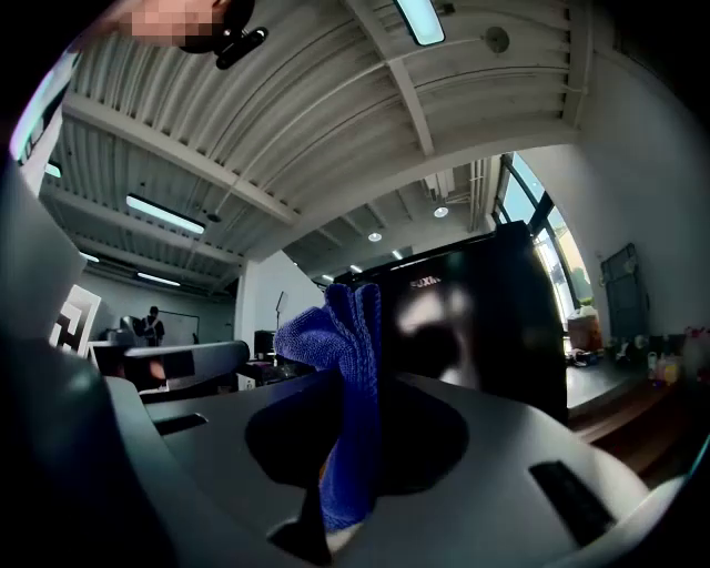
Q: How far back from the lens is the spot at (422, 172)? Tell me briefly.
A: Looks like 1.54 meters.
Q: How far would I have to move to get from the spot at (293, 168) to the spot at (249, 193) in a straight line? Tell me briefly.
A: Somewhere around 0.59 meters.
Q: From the camera, how far is the spot at (222, 261)? Tell me briefly.
A: Approximately 2.76 meters.
Q: Camera distance of the spot at (293, 168)? Tell me briefly.
A: 1.62 meters from the camera.
